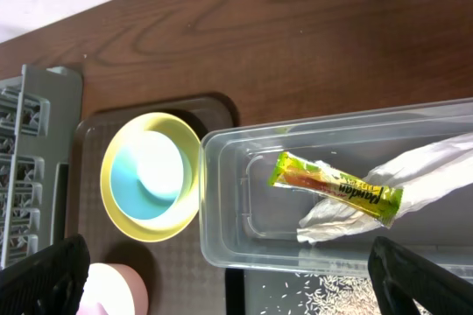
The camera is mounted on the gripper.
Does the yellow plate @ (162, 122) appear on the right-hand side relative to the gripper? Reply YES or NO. NO
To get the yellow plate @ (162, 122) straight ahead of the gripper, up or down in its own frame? down
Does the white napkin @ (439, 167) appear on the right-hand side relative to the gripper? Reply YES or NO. YES
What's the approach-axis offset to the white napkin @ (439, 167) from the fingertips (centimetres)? ~17.5 cm
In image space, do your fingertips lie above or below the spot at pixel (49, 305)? above
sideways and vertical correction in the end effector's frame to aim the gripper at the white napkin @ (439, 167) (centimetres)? right: 20.7 cm, then down: 5.3 cm
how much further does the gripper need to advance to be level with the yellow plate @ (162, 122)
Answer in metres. ~0.326 m
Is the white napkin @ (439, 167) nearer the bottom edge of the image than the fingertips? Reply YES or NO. NO
